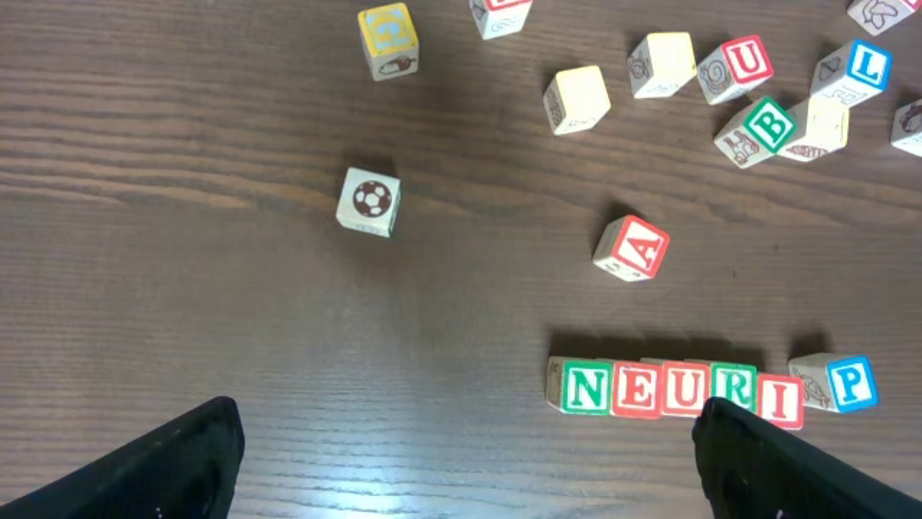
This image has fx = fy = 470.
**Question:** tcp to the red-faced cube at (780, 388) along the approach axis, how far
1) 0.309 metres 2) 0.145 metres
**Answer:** 2

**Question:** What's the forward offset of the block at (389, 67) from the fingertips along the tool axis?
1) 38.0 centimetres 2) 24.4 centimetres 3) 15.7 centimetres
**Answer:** 2

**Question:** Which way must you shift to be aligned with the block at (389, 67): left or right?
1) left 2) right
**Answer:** 1

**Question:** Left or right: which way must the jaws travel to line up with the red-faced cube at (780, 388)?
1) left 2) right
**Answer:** 2

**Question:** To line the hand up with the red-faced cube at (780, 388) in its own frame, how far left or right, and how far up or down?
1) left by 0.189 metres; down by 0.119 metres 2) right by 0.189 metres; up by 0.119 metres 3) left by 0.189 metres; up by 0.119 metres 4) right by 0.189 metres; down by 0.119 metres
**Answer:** 4

